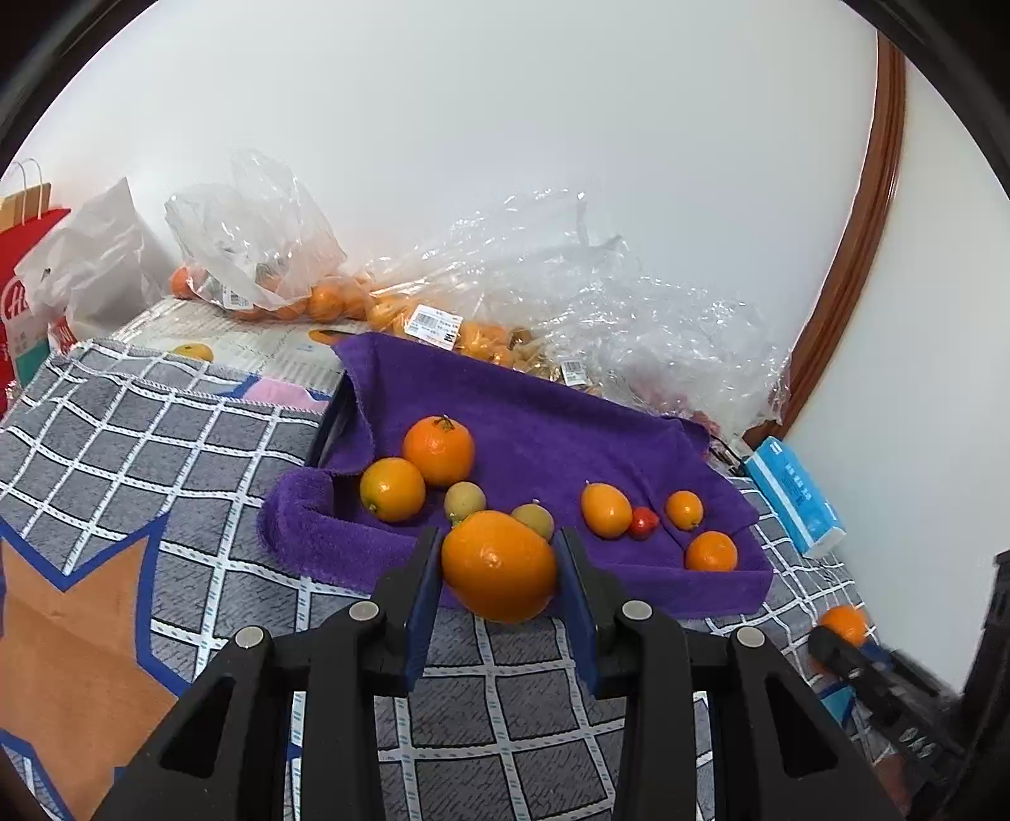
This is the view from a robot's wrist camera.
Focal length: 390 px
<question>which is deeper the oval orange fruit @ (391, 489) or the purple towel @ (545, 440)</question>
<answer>The purple towel</answer>
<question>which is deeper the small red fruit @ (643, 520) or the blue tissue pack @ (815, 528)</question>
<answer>The blue tissue pack</answer>
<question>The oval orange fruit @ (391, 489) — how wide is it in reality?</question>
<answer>0.034 meters</answer>
